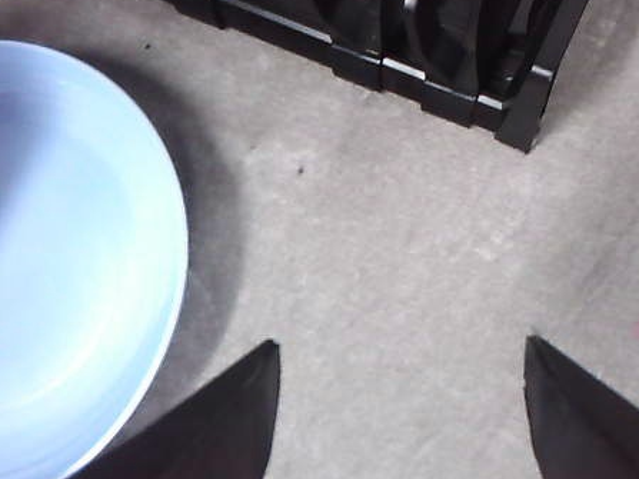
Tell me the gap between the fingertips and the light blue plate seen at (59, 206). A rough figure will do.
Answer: 23 centimetres
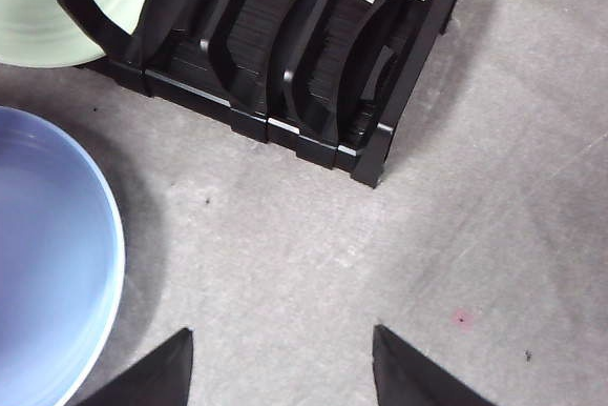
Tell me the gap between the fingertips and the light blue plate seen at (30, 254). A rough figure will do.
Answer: 22 centimetres
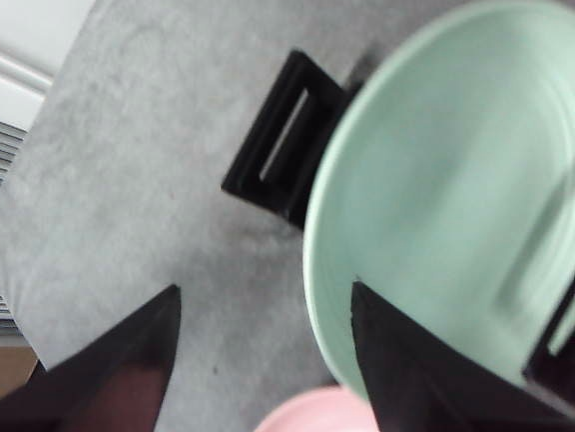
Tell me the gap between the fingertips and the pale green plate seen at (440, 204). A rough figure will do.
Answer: 15 centimetres
